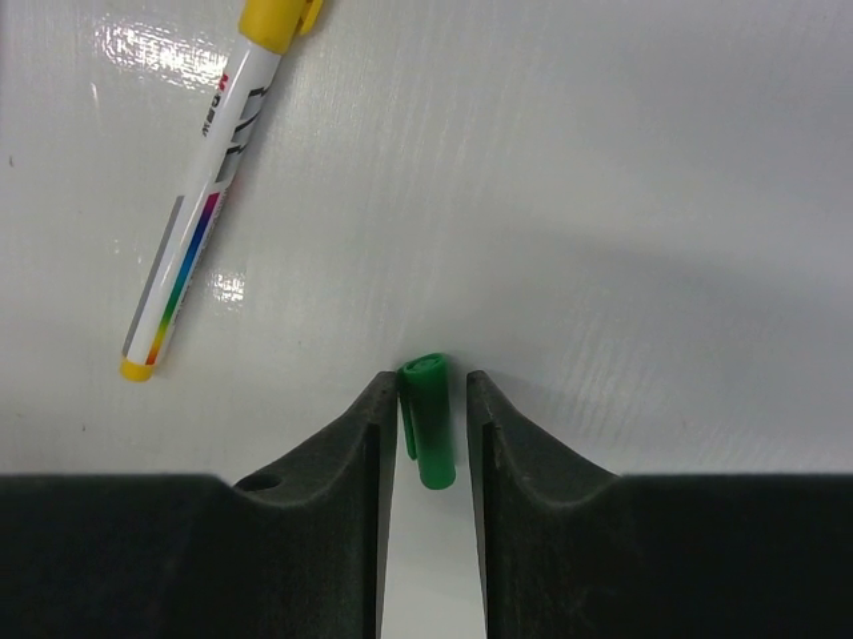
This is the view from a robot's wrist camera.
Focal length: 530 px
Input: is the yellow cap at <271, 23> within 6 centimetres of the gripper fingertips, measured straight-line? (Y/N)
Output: N
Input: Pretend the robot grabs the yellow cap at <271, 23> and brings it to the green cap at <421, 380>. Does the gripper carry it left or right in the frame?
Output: right
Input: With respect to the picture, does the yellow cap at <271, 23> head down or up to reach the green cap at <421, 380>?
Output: down
